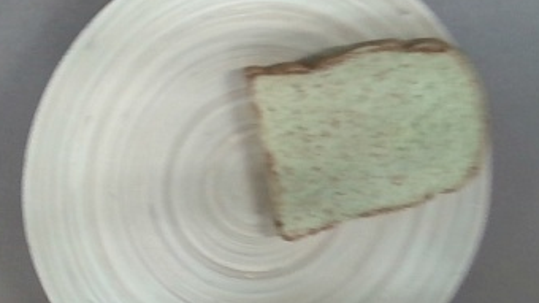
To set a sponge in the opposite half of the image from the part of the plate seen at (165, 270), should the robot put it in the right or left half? Right.
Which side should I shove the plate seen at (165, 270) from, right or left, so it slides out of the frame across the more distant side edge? Left.
